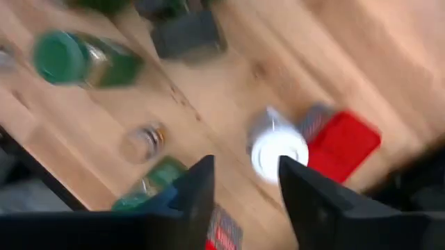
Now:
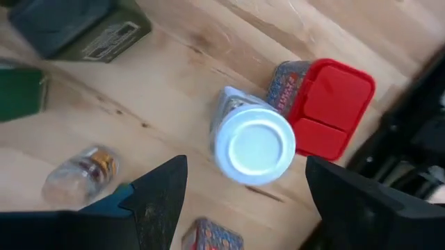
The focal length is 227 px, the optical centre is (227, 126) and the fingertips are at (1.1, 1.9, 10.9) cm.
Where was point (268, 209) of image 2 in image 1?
[270, 213]
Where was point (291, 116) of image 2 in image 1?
[312, 143]
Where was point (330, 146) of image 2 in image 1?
[335, 173]
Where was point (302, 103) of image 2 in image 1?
[322, 137]
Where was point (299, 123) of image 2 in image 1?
[316, 150]
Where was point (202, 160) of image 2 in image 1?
[233, 158]
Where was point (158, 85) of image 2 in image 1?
[218, 92]
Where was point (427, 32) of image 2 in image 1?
out of view
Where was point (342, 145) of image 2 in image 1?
[344, 176]
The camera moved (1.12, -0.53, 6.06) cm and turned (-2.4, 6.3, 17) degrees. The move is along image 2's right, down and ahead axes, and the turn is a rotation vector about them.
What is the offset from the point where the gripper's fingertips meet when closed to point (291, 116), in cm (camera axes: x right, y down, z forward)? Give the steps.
In image 1: (312, 143)
Lens distortion: small
With the camera's turn undone = (312, 143) rotated by (2.4, -6.3, -17) degrees = (285, 112)
Disparity in x = 285 - 291 = -6 px, too small to triangulate
Depth by eye ≈ 15.3 cm
Right of the camera = (x - centre x) * depth / focal length = (291 - 227) * 15.3 / 227 = 4.3 cm
Down from the camera = (y - centre y) * depth / focal length = (116 - 126) * 15.3 / 227 = -0.7 cm
Offset = (right, down, depth) - fingertips = (4.3, -0.7, 15.3) - (1.1, 1.9, 10.9) = (3.2, -2.6, 4.4) cm
Would the fingertips close on that exact spot? no
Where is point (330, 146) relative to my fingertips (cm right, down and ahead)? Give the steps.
In image 1: (335, 173)
Lens distortion: small
With the camera's turn undone = (335, 173) rotated by (2.4, -6.3, -17) degrees = (313, 133)
Disparity in x = 313 - 330 = -17 px
Pixels from centre = 313 - 227 = 86 px
Depth = (focal length * move right - pixels from centre * move ahead) / disparity = (227 * 1.12 - 86 * 6.06) / (-17) = (254.24 - 521.16) / (-17) = -266.92 / (-17) = 15.7 cm
Right of the camera = (x - centre x) * depth / focal length = (330 - 227) * 15.7 / 227 = 7.1 cm
Down from the camera = (y - centre y) * depth / focal length = (146 - 126) * 15.7 / 227 = 1.4 cm
Offset = (right, down, depth) - fingertips = (7.1, 1.4, 15.7) - (1.1, 1.9, 10.9) = (6.0, -0.5, 4.8) cm
Would the fingertips close on that exact spot? no
